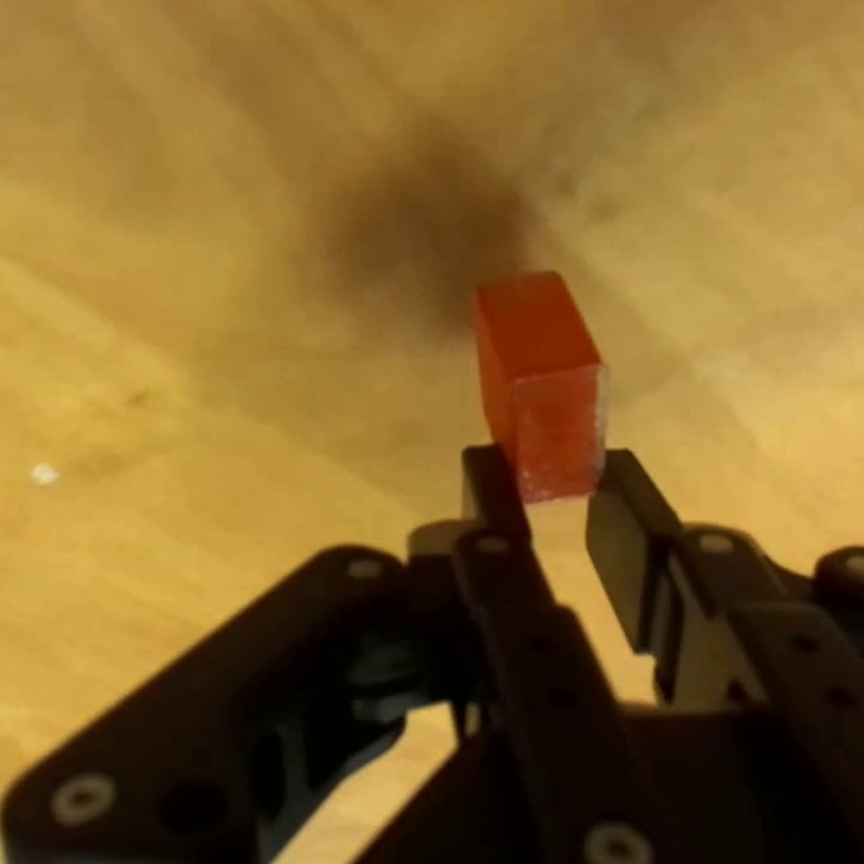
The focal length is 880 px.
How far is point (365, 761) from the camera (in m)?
0.12
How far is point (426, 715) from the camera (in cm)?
33.2
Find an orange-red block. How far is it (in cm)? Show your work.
Location: (555, 420)
Endpoints: (528, 273), (558, 498)
Apparent size = sqrt((558 - 528)^2 + (498 - 273)^2) = 227 px
Actual size: about 4.1 cm
Distance from the camera = focal length * actual size / apparent size = 880 * 4.1 / 227 = 15.9 cm
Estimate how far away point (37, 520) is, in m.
0.22
